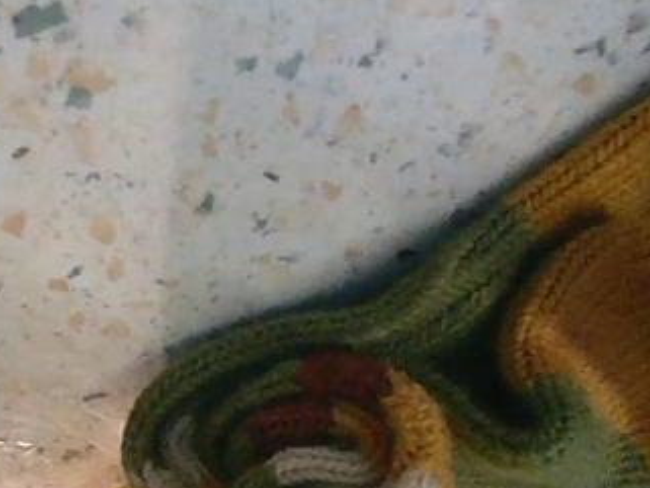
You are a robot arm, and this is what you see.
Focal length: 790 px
The estimated depth of the green sock at <454, 306> from the camera is 0.087 metres.
The camera sees pixel <491, 79> at a depth of 0.076 metres.
Pixel <480, 169> and pixel <349, 414> are 0.028 metres apart.
The depth of pixel <480, 169> is 0.083 metres.
From where the picture was taken, pixel <576, 108> is about 0.082 metres away.
